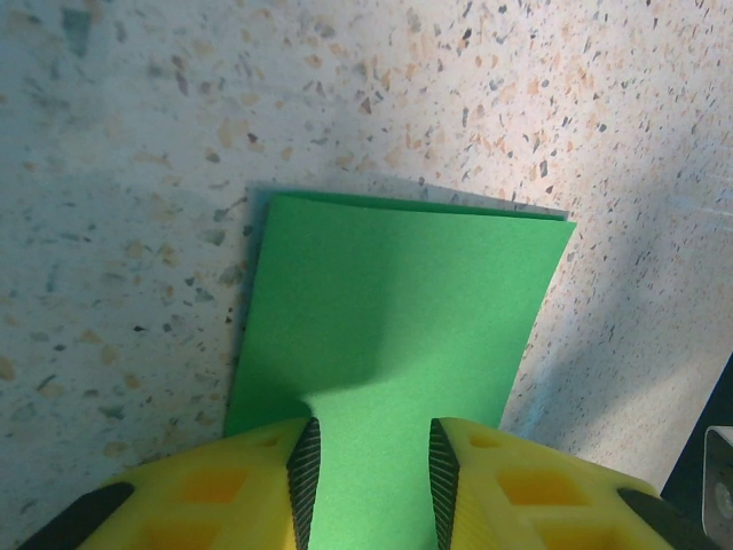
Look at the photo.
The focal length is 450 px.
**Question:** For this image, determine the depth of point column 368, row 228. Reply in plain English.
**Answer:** 82 mm, roughly.

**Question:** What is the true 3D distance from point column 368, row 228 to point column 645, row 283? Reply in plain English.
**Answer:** roughly 172 mm

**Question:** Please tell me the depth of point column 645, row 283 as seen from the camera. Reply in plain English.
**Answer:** Roughly 199 mm from the viewpoint.

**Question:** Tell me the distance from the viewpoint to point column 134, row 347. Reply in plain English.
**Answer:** Close to 63 mm.

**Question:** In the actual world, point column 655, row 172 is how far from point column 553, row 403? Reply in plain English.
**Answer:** Straight line: 96 mm.

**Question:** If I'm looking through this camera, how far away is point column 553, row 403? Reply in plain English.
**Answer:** Somewhere near 180 mm.

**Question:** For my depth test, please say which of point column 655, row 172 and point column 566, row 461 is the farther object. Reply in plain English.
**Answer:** Point column 655, row 172 is deeper.

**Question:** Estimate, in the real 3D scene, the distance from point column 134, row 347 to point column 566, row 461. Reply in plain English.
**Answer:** Straight line: 68 mm.

